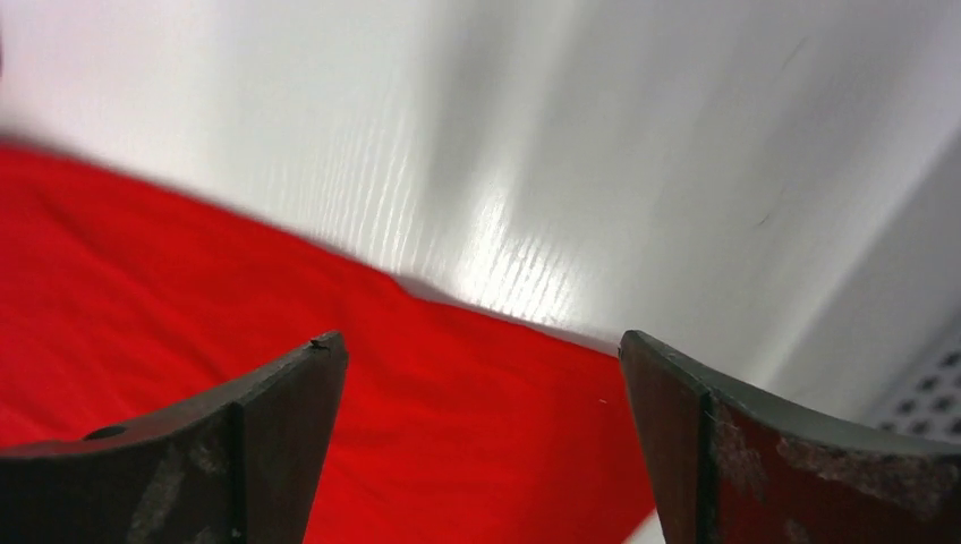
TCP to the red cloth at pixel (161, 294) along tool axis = 0.069 metres
